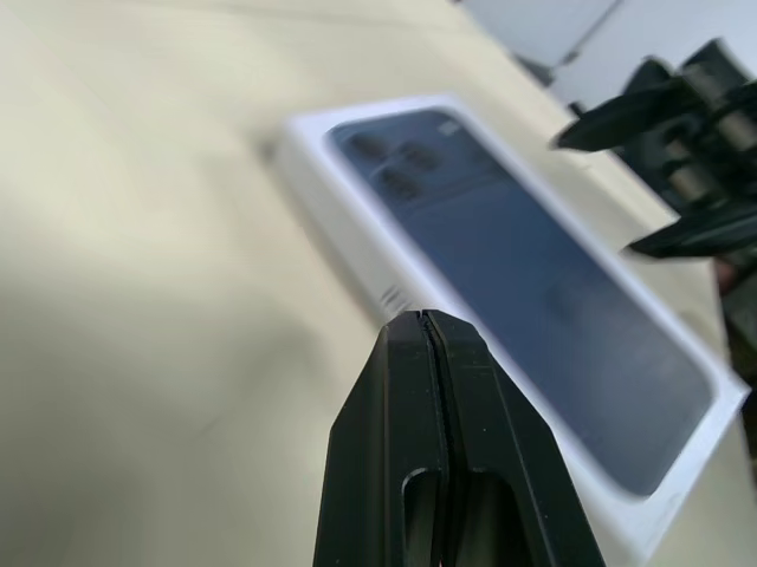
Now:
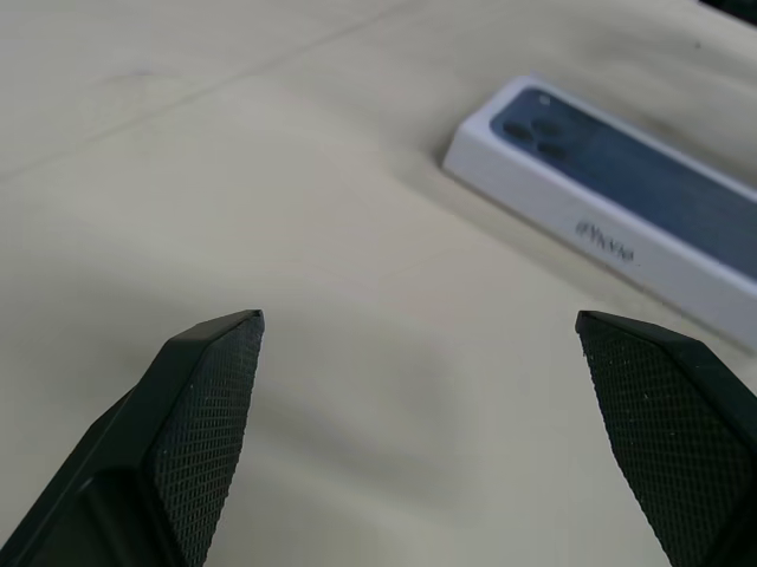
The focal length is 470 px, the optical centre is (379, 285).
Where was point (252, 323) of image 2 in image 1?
on the gripper
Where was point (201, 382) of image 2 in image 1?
on the gripper
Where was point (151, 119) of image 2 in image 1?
out of view
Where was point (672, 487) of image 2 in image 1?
on the gripper
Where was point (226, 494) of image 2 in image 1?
on the gripper
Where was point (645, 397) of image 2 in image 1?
on the gripper
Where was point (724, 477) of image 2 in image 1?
on the gripper
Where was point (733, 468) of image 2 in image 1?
on the gripper
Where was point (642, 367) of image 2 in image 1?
on the gripper
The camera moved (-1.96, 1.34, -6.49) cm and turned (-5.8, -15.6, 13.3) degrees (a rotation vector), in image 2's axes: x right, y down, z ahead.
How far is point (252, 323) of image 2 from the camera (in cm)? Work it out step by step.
In image 1: it moves with the camera, so can't triangulate
Depth ~ 9.6 cm
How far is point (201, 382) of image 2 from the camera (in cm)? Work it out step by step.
In image 1: it moves with the camera, so can't triangulate
Depth ~ 6.9 cm
